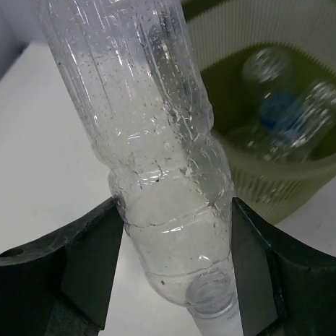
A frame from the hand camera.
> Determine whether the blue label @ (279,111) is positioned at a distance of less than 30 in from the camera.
Yes
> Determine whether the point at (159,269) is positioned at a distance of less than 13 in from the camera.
Yes
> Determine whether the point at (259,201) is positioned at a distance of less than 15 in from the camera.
Yes
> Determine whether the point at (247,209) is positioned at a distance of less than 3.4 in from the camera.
No
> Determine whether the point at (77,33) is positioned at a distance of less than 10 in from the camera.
Yes
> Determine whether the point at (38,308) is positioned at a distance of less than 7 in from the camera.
Yes
